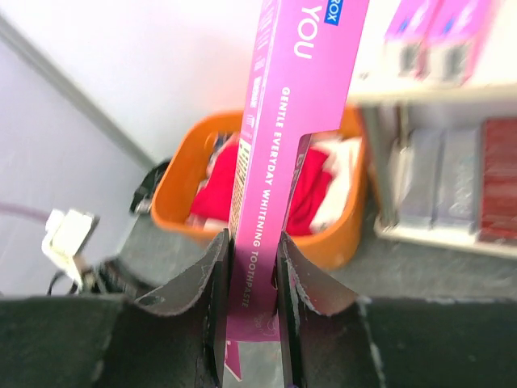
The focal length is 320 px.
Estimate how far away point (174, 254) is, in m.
0.737
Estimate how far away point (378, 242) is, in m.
0.558
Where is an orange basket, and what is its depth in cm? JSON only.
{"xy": [329, 248], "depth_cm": 46.3}
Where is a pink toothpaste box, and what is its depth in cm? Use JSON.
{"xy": [408, 30], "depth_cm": 24.1}
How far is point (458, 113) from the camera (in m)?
0.495
